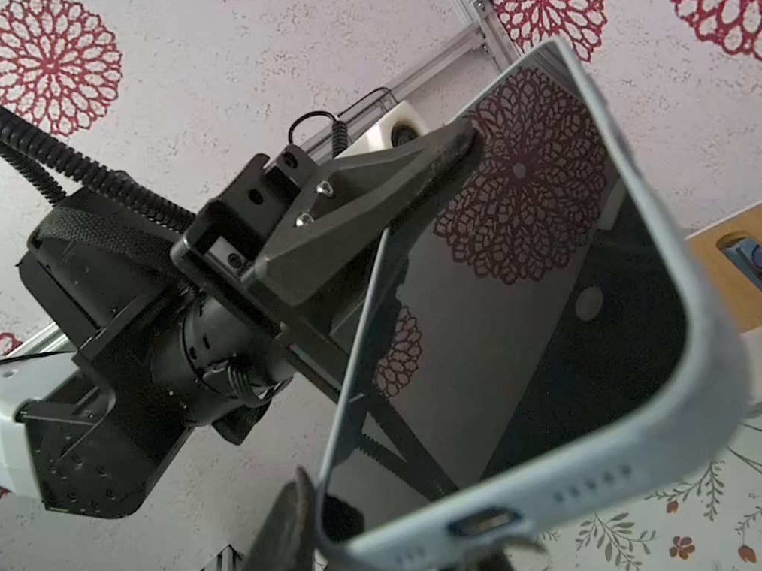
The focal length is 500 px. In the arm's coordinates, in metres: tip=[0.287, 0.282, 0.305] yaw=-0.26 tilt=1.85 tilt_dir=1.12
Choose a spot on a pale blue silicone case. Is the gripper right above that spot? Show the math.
Pale blue silicone case: pixel (700, 418)
Spot straight below the gripper: (380, 513)
Error right in the picture ≈ 0.048 m
Error up in the picture ≈ -0.037 m (measured parallel to the ground, though from here the point appears above the landing spot)
Picture right, in the arm's axes = (cos(yaw), sin(yaw)) = (cos(-0.26), sin(-0.26)) = (0.966, -0.257)
Picture up, in the arm's axes = (-sin(yaw), cos(yaw)) = (0.257, 0.966)
Move = error right × picture right + error up × picture up = 0.048 × (0.966, -0.257) + (-0.037) × (0.257, 0.966) = (0.037, -0.048) m
Goal = tip + move = (0.287, 0.282) + (0.037, -0.048) = (0.324, 0.234) m
Distance to move = √(0.037² + (-0.048)²) = 0.061 m
Lined up (within 0.02 m)? 0.061 ≥ 0.02, so no
